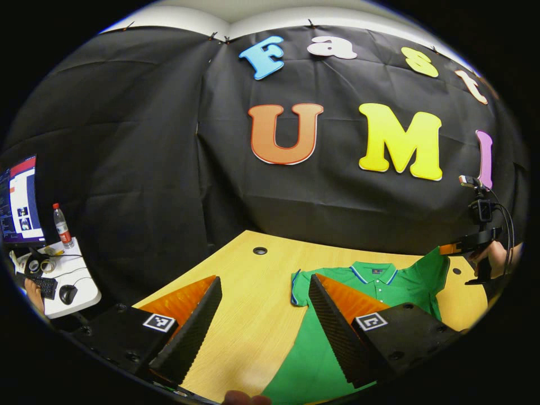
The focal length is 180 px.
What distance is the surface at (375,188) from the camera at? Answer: Close to 56.9cm.
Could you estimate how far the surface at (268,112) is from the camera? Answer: I'd say 67.3cm.
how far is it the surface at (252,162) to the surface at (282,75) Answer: Somewhere around 48.4cm.
